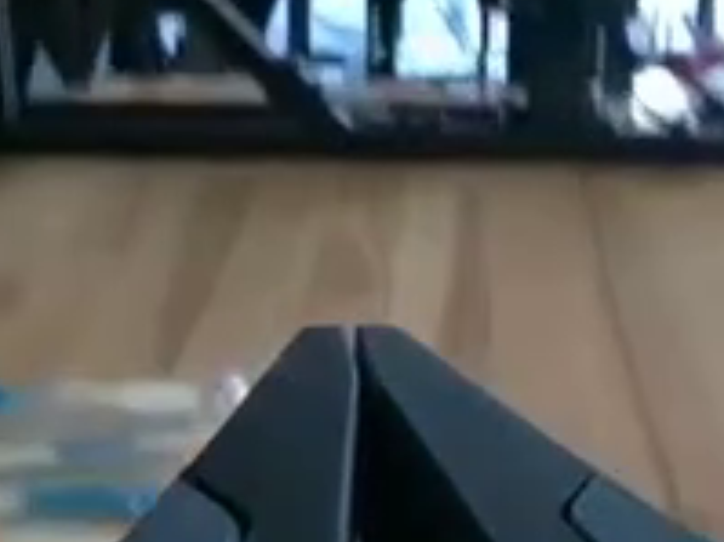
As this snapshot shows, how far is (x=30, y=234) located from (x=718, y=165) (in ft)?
1.305

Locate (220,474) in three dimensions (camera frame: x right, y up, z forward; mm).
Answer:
(-9, -13, 75)

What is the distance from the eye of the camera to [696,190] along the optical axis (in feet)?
2.217

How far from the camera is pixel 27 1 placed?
0.418 m

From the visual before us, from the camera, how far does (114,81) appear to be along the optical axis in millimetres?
833

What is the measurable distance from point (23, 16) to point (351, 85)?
37.7 centimetres

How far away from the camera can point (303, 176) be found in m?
0.701

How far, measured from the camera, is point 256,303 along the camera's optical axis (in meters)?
0.548

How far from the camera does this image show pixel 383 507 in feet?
0.305

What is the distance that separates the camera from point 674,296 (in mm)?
555

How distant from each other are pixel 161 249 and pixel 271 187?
104mm

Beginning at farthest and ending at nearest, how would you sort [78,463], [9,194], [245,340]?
[9,194]
[245,340]
[78,463]

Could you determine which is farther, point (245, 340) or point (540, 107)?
point (540, 107)

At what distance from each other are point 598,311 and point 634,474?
126 millimetres

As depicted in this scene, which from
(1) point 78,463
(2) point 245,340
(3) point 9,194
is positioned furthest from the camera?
(3) point 9,194

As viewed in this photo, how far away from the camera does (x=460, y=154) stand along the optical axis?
2.356 ft

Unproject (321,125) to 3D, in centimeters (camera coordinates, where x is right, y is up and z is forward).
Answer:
(-2.6, 9.0, 72.0)

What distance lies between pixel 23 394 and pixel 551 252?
0.884 feet

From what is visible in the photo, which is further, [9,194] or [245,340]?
[9,194]

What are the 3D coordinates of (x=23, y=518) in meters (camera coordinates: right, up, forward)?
(-0.115, -0.083, 0.397)

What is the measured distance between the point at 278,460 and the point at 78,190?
63.1 centimetres

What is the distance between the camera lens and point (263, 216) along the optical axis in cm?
64.7
